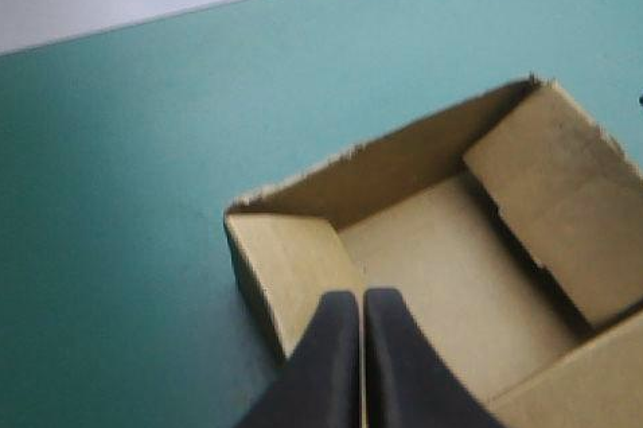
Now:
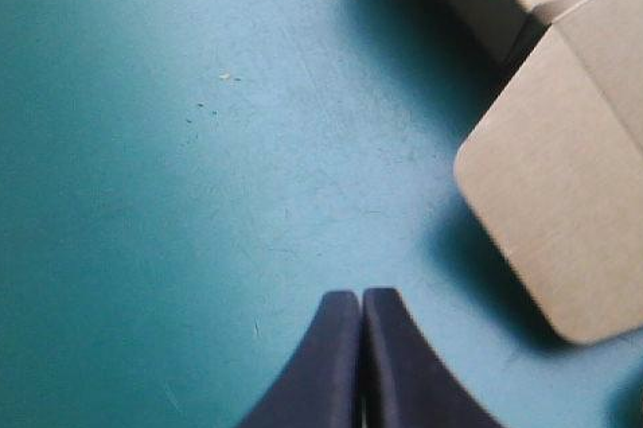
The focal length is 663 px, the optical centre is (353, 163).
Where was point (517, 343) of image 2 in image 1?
out of view
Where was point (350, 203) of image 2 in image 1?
out of view
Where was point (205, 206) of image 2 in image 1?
out of view
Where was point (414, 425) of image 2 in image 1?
on the gripper
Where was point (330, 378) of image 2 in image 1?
on the gripper
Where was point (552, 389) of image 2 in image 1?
out of view
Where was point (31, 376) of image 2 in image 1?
out of view
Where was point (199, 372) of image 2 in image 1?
out of view
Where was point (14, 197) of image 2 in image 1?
out of view
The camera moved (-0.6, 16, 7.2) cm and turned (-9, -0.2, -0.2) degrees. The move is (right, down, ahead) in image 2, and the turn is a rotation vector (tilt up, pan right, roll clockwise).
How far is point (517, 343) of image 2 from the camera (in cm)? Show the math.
In image 1: out of view, so can't triangulate
Depth ≈ 36.9 cm
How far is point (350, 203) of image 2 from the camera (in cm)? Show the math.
In image 1: out of view, so can't triangulate
Depth ≈ 39.6 cm
